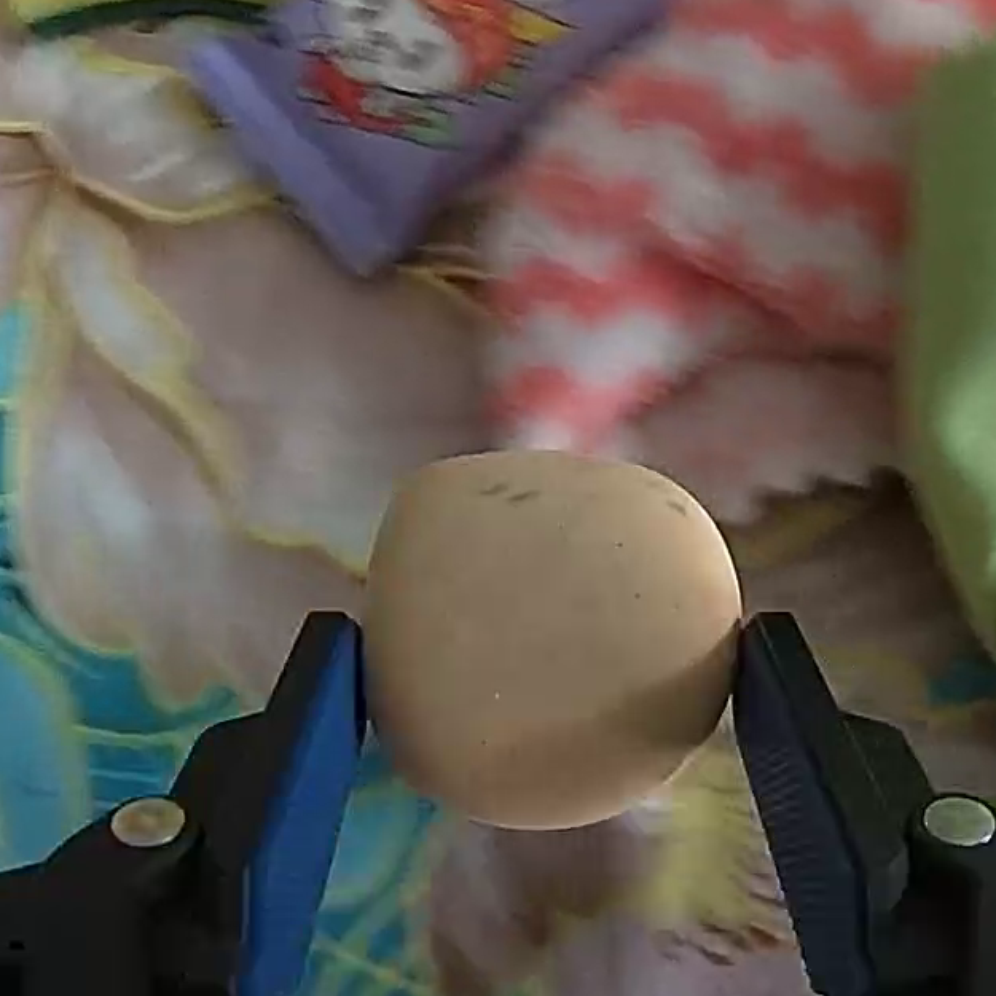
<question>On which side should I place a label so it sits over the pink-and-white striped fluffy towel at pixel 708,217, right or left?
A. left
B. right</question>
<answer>B</answer>
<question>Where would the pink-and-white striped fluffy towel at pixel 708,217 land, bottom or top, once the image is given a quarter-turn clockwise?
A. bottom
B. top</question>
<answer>A</answer>
